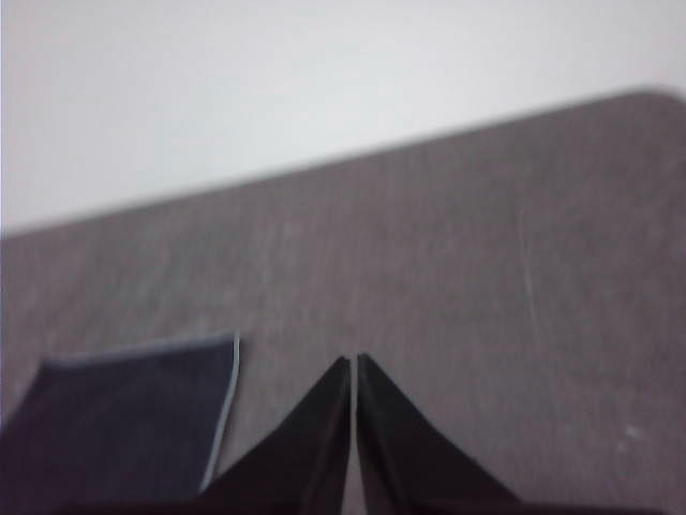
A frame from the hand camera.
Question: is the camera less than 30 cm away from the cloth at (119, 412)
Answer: No

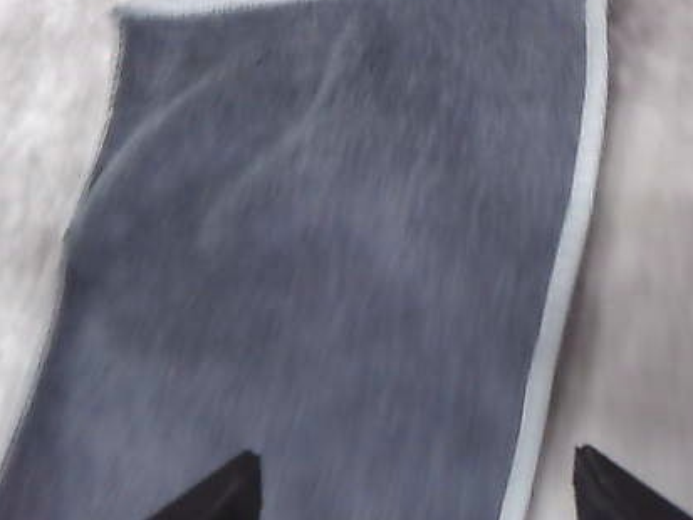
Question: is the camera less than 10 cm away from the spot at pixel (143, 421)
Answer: No

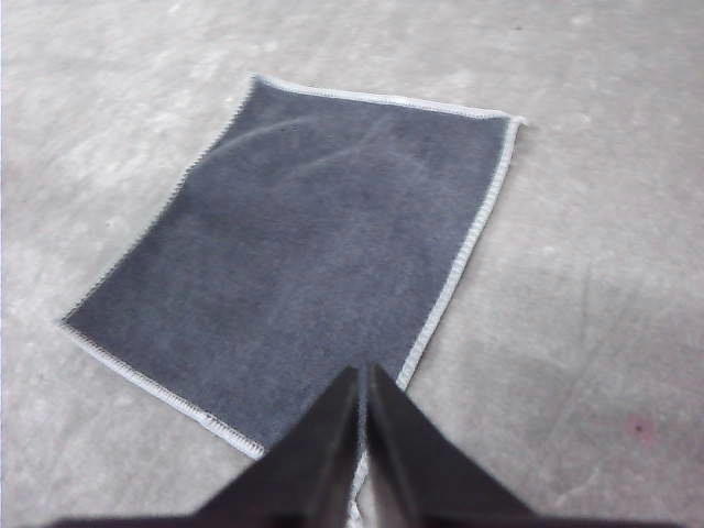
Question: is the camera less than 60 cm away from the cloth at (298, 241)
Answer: Yes

